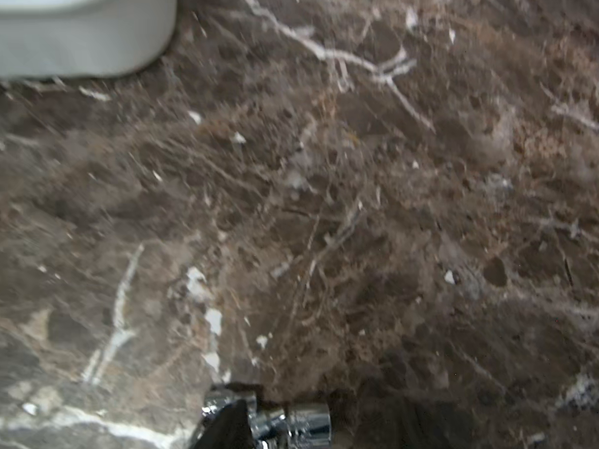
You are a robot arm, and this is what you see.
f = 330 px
Prompt: Checking: how far is pixel (506, 151) from pixel (219, 165), in m? Round it. Tell me briefly.
Response: Just about 0.19 meters.

Prompt: So how far away from us is pixel (215, 421) in this picture, in m? Round it. Tell me briefly.
Response: Looks like 0.09 meters.

Prompt: If you measured straight from pixel (115, 338) to pixel (368, 429) with a ruler, what would you get, in m? Round it. Tell me briefly.
Response: Looks like 0.14 meters.

Prompt: Need depth of pixel (90, 307) from the camera. Give it in m. Round it. Answer in a sentence.
Response: I'd say 0.18 meters.

Prompt: Tell me if pixel (368, 429) is nearer to the camera than 0.1 meters.
Response: No.

Prompt: Let me know the depth of pixel (506, 151). Give it in m. Round it. Tell me briefly.
Response: Roughly 0.21 meters.

Prompt: Where along the depth axis is pixel (115, 338), counting from the camera, in m? Round it. Answer in a sentence.
Response: It's roughly 0.18 meters from the lens.

